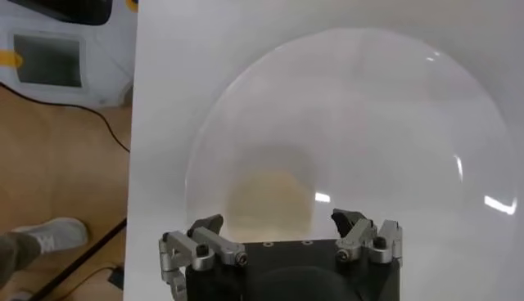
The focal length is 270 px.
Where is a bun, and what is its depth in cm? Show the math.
Pixel: (270, 196)
Edges: (228, 204), (313, 204)
Apparent size = 313 - 228 = 85 px
Actual size ≈ 8.4 cm
Depth = focal length · actual size / apparent size = 270 · 8.4 / 85 = 26.7 cm
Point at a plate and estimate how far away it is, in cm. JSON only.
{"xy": [368, 123], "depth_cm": 26.1}
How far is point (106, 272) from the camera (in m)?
0.99
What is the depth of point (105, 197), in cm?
96.3
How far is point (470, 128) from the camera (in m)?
0.26
